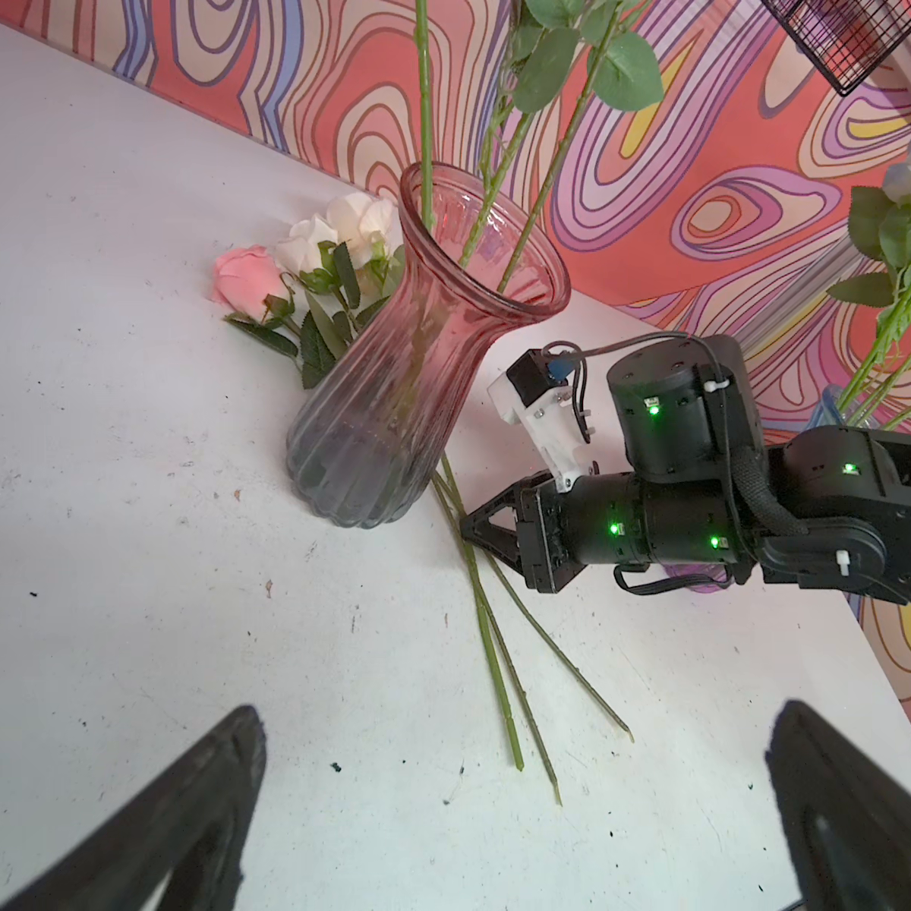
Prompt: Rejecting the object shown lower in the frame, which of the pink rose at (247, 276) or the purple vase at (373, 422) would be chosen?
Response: The pink rose

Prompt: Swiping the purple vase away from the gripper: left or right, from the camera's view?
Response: Left

